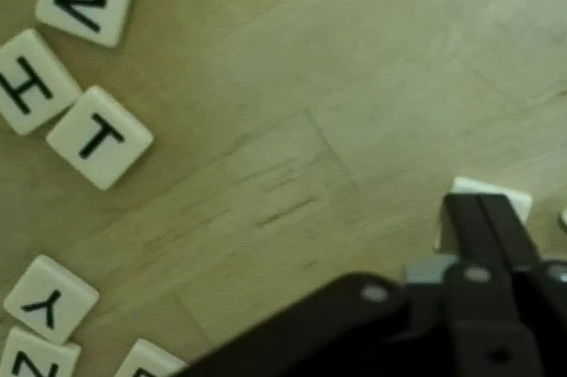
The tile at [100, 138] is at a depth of 17.1cm.
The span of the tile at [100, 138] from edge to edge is 1.9cm.
